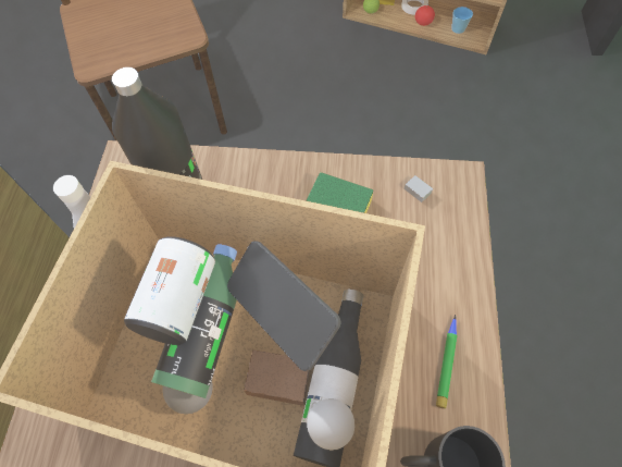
[INFO] the ball @ 331,424 camera depth: 58.5 centimetres
[INFO] the can @ 171,291 camera depth: 55.8 centimetres
[INFO] the box @ 275,378 camera depth: 68.7 centimetres
[INFO] the phone @ 283,306 camera depth: 58.6 centimetres
[INFO] the point at 79,194 camera depth: 61.3 centimetres
[INFO] the point at 517,449 camera depth: 147.1 centimetres
[INFO] depth at the point at 185,382: 59.1 centimetres
